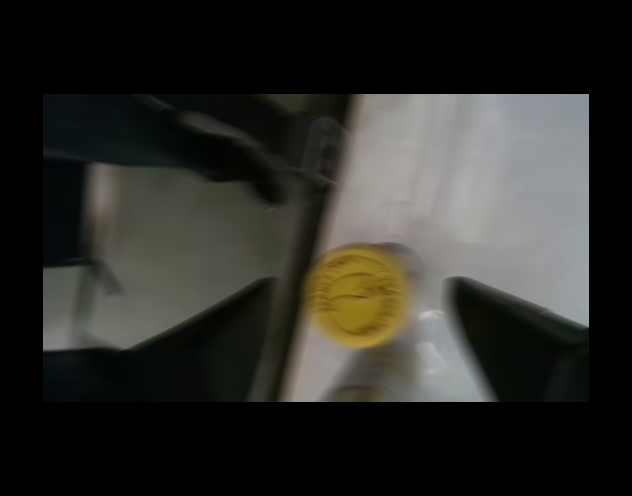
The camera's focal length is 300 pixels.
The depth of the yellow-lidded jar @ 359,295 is 5.3 inches.
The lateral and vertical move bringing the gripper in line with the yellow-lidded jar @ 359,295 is 0.0 inches left and 0.6 inches down.
